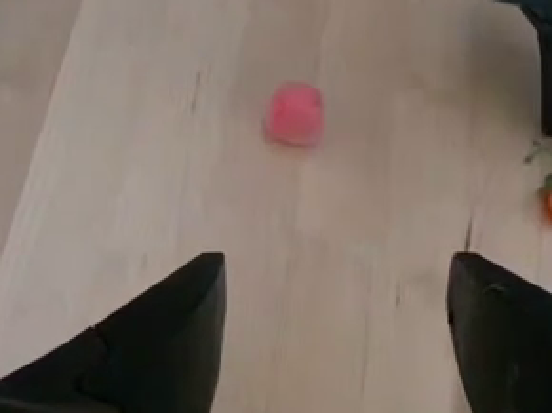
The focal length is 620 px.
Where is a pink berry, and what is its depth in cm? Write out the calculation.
Position in the image: (297, 105)
Edge pixels: (294, 82), (294, 143)
Apparent size = 143 - 82 = 61 px
Physical size ≈ 3.3 cm
Depth = focal length · physical size / apparent size = 620 · 3.3 / 61 = 33.5 cm
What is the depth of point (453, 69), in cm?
37.8
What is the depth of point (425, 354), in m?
0.320
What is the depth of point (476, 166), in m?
0.360
